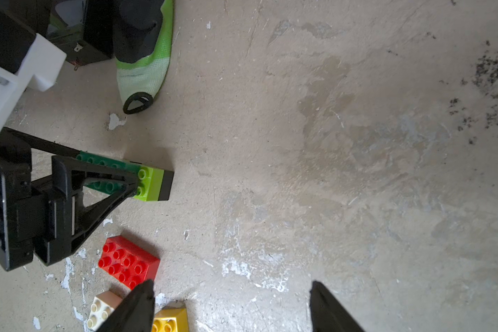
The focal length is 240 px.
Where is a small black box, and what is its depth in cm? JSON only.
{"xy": [85, 13], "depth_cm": 28.7}
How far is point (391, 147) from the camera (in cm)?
19.9
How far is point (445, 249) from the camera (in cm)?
17.8
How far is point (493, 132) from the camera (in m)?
0.177
